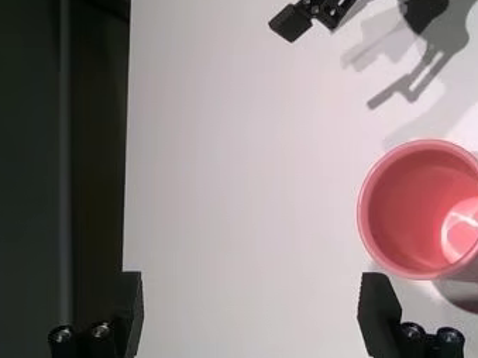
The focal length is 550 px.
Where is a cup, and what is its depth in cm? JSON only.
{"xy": [439, 231], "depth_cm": 32.7}
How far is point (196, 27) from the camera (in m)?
0.581
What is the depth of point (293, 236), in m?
0.409
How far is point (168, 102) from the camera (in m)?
0.575
